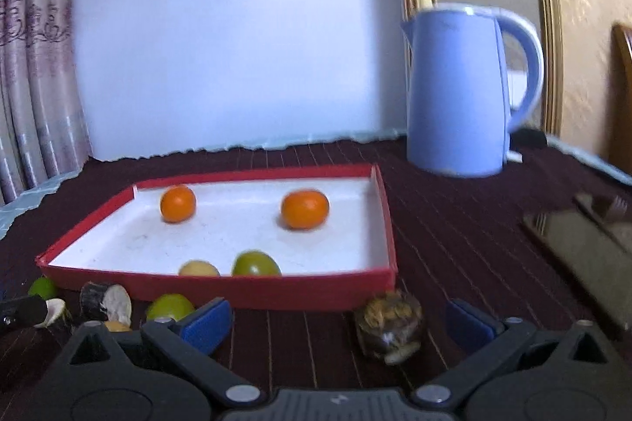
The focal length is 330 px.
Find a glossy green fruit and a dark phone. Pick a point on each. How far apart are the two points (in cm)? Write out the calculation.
Glossy green fruit: pixel (252, 262), depth ≈ 20.4 cm
Dark phone: pixel (601, 272), depth ≈ 18.9 cm
Gap in the image plane ≈ 25.9 cm
Depth gap = 20.4 − 18.9 = 1.5 cm
Total distance = √(gap in the image plane² + depth gap²) = √(25.9² + 1.5²) = 25.9 cm
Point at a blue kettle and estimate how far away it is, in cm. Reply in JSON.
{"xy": [461, 120], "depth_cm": 39.3}
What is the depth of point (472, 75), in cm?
36.8
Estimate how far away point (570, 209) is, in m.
0.303
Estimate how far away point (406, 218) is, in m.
0.311
